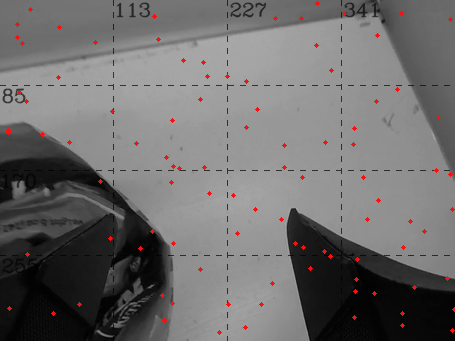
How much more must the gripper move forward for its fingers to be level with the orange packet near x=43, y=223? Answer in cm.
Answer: 6.6 cm
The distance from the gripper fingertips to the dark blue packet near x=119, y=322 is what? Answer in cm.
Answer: 19.3 cm
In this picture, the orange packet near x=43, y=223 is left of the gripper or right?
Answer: left
